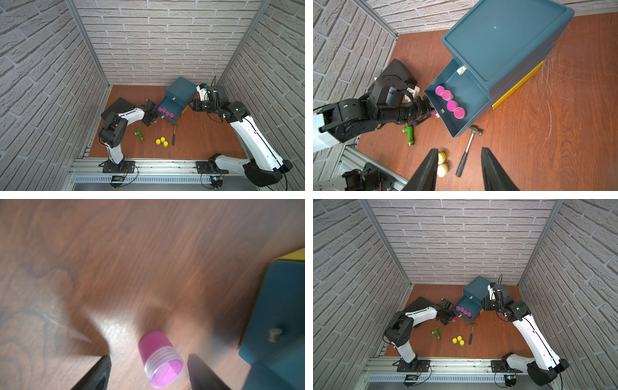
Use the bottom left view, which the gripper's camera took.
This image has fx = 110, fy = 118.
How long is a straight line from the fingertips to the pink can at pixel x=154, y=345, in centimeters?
1.1
